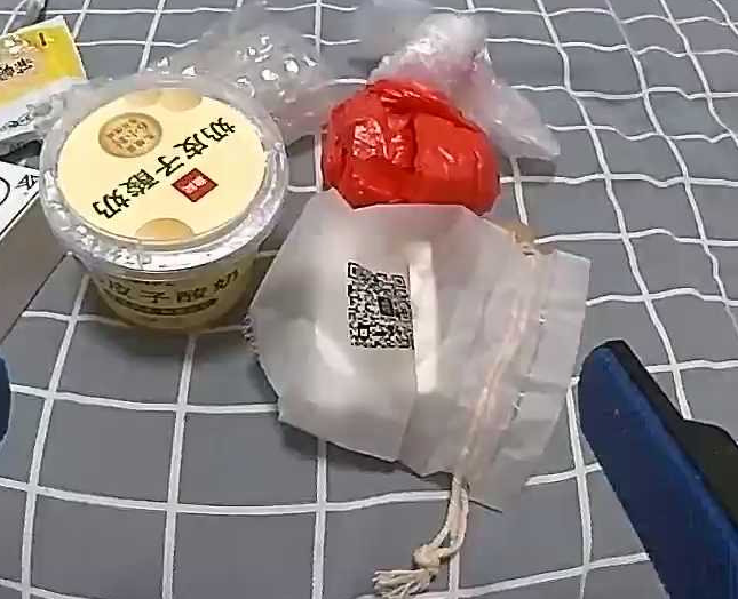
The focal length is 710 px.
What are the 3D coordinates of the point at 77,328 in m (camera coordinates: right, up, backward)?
(-0.113, -0.015, -0.262)

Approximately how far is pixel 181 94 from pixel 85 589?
18.4 cm

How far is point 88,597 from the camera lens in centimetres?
21.3

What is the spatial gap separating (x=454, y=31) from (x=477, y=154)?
0.079 meters

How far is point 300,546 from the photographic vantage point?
0.229 metres

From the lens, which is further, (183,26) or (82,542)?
(183,26)

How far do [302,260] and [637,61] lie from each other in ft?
0.927

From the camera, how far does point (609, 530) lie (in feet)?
0.781

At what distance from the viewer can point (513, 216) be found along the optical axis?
0.321 metres

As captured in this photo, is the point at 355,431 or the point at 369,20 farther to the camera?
the point at 369,20

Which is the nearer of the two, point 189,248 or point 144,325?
point 189,248

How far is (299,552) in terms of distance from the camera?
0.228m

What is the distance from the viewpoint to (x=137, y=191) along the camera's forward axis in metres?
0.222

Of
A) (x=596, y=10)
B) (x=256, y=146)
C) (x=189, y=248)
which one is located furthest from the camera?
(x=596, y=10)

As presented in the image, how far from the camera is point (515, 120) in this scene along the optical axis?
12.71 inches

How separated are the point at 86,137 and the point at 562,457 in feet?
0.681

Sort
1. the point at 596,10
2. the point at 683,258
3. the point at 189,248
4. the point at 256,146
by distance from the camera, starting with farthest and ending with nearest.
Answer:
the point at 596,10 → the point at 683,258 → the point at 256,146 → the point at 189,248

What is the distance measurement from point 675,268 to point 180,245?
0.733ft

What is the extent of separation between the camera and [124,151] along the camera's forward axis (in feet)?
0.755

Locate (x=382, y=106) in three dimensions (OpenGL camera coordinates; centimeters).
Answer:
(0.6, 7.9, -28.3)

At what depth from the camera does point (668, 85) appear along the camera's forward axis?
38.6cm

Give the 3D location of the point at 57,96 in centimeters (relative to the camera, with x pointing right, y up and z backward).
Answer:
(-15.6, 9.8, -31.9)

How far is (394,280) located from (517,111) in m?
0.135
